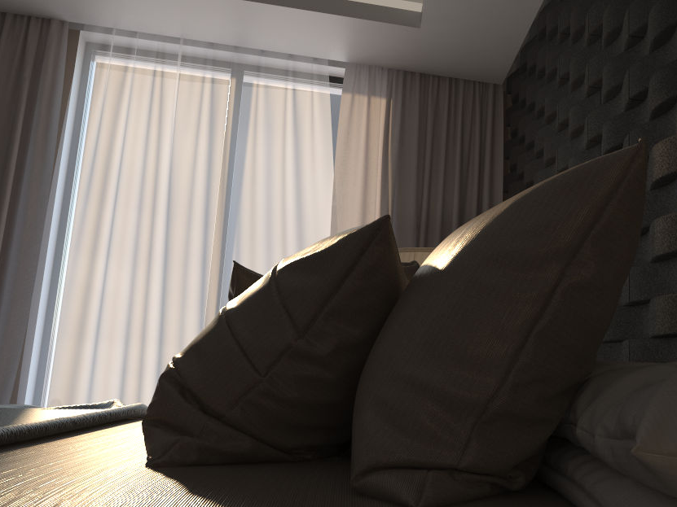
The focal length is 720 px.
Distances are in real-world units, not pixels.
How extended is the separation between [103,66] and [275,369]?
3.30 metres

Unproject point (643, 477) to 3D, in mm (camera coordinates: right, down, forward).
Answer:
(304, 225, 696)

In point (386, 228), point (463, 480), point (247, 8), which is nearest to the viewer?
point (463, 480)

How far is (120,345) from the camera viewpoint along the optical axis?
12.5 feet

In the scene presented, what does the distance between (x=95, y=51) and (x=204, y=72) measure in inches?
22.2

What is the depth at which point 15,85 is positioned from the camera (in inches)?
153

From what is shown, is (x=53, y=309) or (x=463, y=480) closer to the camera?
(x=463, y=480)

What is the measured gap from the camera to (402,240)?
13.2 feet

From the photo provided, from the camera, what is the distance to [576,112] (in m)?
2.58

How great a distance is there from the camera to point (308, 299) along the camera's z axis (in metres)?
1.15

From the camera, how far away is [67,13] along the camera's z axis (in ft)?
12.7

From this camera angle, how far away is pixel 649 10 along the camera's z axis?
1.94m

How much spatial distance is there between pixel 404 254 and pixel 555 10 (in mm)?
1315

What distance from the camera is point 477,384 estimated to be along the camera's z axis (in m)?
0.91

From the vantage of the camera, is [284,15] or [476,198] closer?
[284,15]

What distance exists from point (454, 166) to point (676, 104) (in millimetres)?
2434

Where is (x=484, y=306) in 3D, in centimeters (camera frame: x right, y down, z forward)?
(19, 7, 94)

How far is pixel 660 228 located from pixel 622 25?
2.66 ft

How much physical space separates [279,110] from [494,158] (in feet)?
4.19

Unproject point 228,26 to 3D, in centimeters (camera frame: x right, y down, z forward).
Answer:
(-57, -120, 383)

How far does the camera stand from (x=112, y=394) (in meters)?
3.78

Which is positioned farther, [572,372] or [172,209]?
[172,209]

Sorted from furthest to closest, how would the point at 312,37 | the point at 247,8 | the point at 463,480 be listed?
the point at 312,37, the point at 247,8, the point at 463,480
